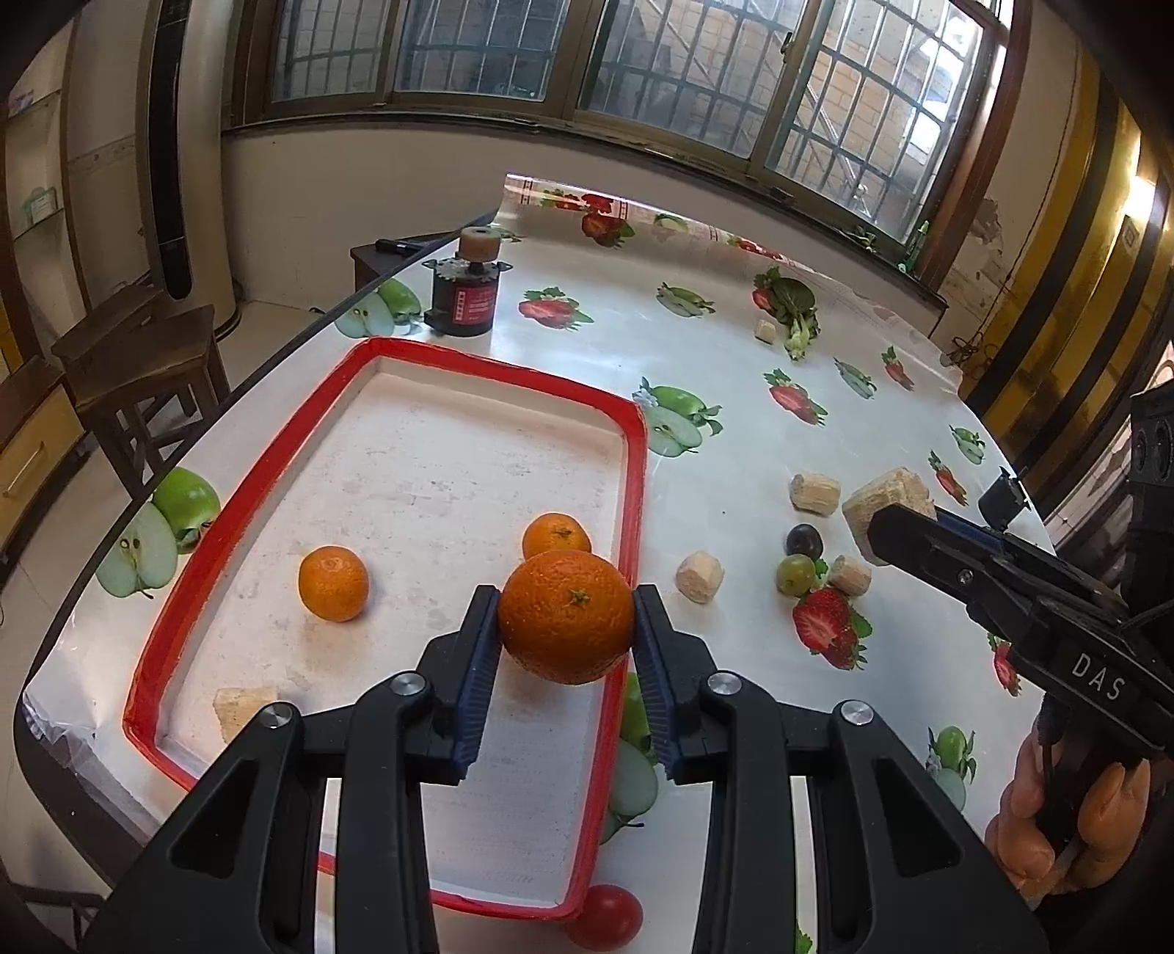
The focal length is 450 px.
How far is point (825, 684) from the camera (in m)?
0.221
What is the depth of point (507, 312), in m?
0.413
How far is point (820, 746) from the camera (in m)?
0.063
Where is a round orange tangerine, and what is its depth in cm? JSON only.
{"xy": [567, 618], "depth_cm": 10.4}
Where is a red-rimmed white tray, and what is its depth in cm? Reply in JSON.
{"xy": [632, 470], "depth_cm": 27.8}
